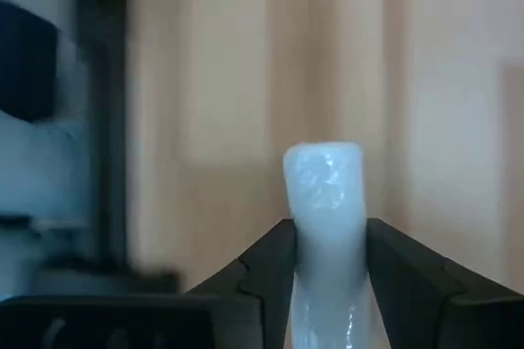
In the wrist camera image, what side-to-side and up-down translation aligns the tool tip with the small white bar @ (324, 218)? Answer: Left 0.1 inches, up 0.4 inches
